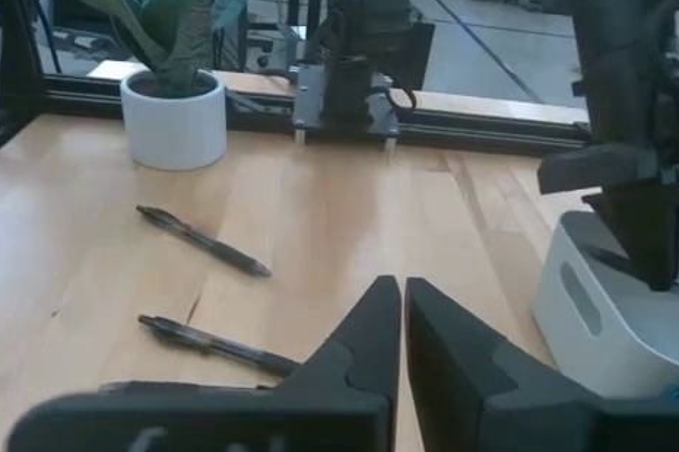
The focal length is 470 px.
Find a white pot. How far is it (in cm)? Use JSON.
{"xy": [174, 127], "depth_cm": 44.5}
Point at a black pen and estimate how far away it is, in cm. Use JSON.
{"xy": [158, 216], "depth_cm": 40.0}
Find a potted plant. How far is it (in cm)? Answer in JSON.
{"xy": [165, 26], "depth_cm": 39.8}
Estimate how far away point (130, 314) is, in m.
0.321
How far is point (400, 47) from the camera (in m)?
0.511
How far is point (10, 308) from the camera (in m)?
0.312
